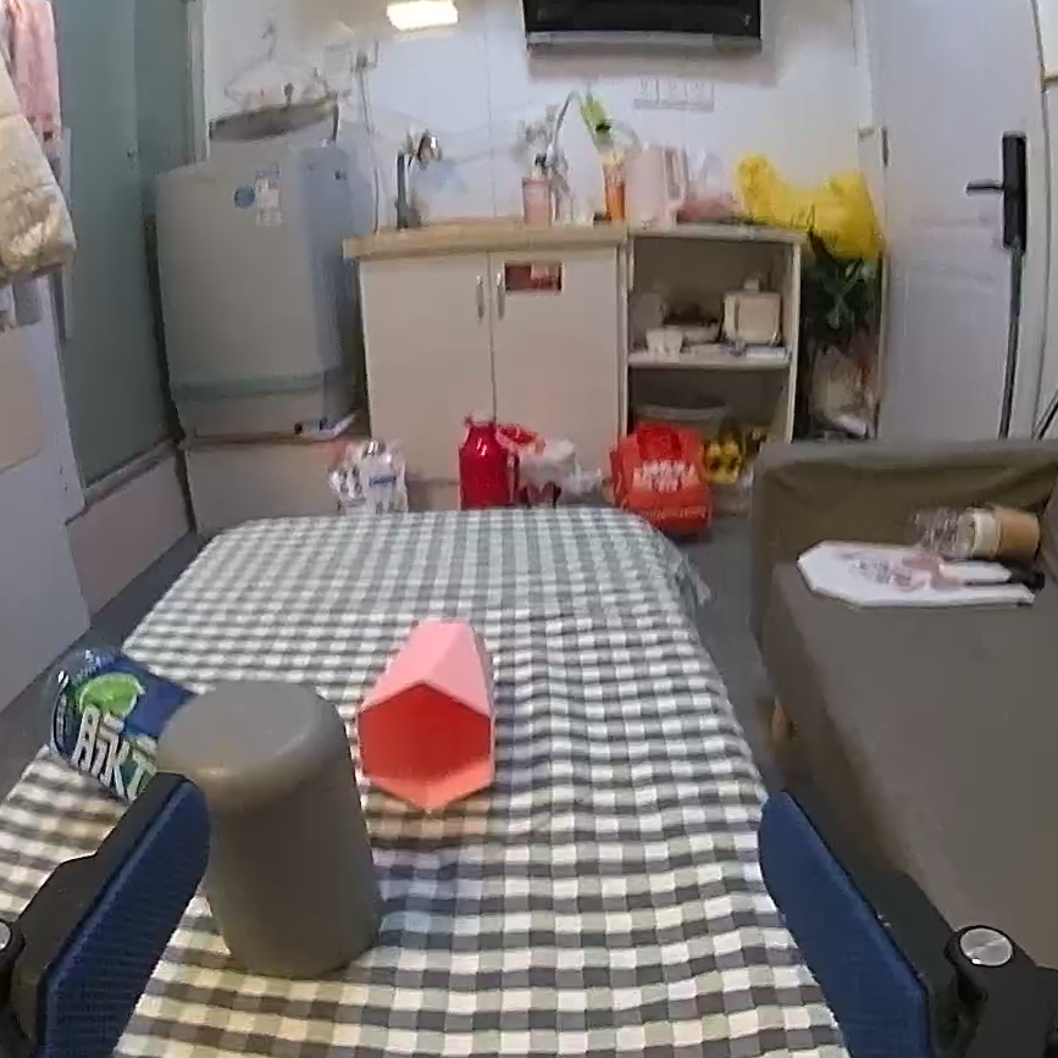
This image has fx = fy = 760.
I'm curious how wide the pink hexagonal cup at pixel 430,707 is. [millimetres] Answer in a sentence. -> The real width of the pink hexagonal cup at pixel 430,707 is roughly 60 millimetres.
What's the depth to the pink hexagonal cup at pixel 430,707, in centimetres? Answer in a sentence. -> From the viewpoint of this photo, the pink hexagonal cup at pixel 430,707 is 32.9 centimetres away.
